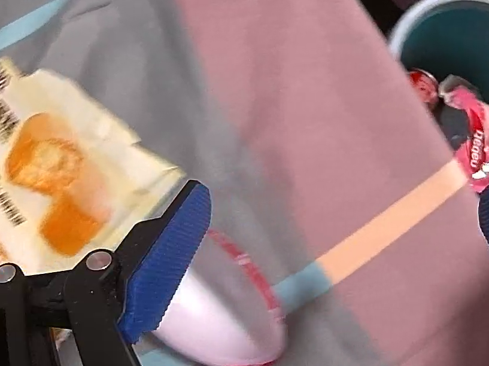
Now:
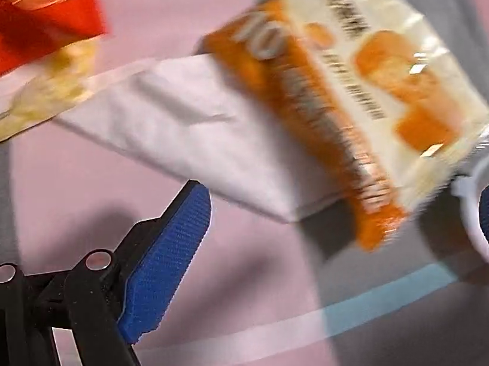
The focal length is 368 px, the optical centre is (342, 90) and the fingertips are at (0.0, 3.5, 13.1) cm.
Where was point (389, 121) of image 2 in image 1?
[31, 224]
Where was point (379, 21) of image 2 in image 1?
[26, 108]
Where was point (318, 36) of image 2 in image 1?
out of view
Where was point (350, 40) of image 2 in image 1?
[5, 141]
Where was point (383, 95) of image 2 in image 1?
[28, 195]
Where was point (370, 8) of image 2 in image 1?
[17, 97]
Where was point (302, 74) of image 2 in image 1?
out of view
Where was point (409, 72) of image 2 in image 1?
[57, 155]
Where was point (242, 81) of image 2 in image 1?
out of view
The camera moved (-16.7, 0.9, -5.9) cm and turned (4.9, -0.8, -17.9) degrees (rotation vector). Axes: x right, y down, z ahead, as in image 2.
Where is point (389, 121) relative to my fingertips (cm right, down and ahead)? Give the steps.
Match in image 1: (31, 224)
Lens distortion: too large to triangulate
Depth by eye ~ 16.3 cm
Right of the camera = (x - centre x) * depth / focal length = (389 - 342) * 16.3 / 368 = 2.1 cm
Down from the camera = (y - centre y) * depth / focal length = (121 - 90) * 16.3 / 368 = 1.4 cm
From the fingertips = (right, down, depth) - fingertips = (2.1, 1.4, 16.3) - (0.0, 3.5, 13.1) = (2.1, -2.1, 3.2) cm
Would closing now pinch that exact spot? no
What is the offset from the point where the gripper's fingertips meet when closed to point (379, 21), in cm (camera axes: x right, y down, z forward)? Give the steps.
Match in image 1: (26, 108)
Lens distortion: too large to triangulate
Depth by eye ~ 18.9 cm
Right of the camera = (x - centre x) * depth / focal length = (379 - 342) * 18.9 / 368 = 1.9 cm
Down from the camera = (y - centre y) * depth / focal length = (21 - 90) * 18.9 / 368 = -3.5 cm
From the fingertips = (right, down, depth) - fingertips = (1.9, -3.5, 18.9) - (0.0, 3.5, 13.1) = (1.9, -7.0, 5.8) cm
Would closing now pinch that exact spot? no
